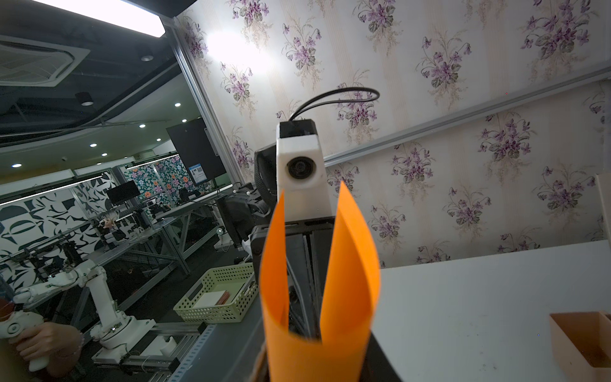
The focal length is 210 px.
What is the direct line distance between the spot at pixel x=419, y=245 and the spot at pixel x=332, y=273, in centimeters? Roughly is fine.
75 centimeters

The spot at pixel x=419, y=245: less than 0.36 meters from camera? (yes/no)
No

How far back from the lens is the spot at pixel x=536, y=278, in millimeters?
515 millimeters

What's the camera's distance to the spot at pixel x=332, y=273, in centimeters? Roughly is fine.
9 centimeters

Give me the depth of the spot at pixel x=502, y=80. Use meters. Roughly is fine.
0.53 meters

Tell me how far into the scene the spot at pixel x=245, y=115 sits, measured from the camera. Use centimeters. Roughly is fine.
74 centimeters

